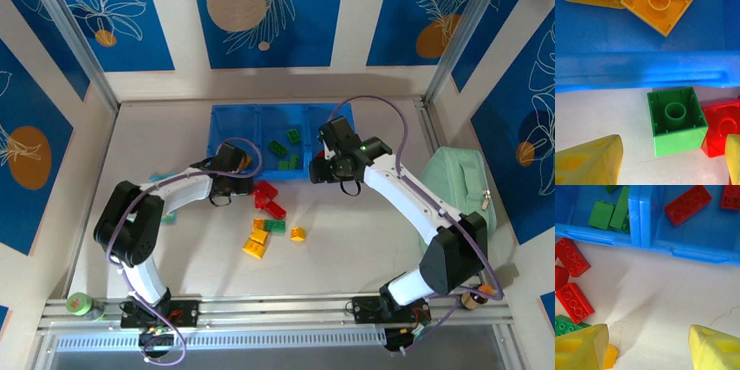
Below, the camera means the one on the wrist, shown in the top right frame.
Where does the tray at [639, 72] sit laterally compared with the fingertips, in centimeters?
1.4 cm left
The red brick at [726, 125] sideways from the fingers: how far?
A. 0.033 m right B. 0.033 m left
A.
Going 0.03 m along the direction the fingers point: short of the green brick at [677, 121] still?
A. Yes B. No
B.
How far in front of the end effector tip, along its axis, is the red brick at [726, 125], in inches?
0.7 in
